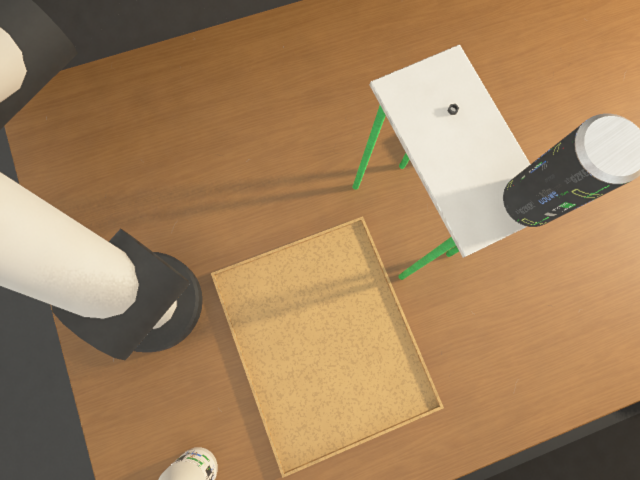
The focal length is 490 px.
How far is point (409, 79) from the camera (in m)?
0.49
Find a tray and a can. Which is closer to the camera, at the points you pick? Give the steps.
Tray: pixel (324, 345), depth ~ 71.6 cm
Can: pixel (575, 171), depth ~ 35.1 cm
Compare the depths: 35.1 < 71.6
Closer: can
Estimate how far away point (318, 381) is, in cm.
70.5
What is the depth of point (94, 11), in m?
0.70
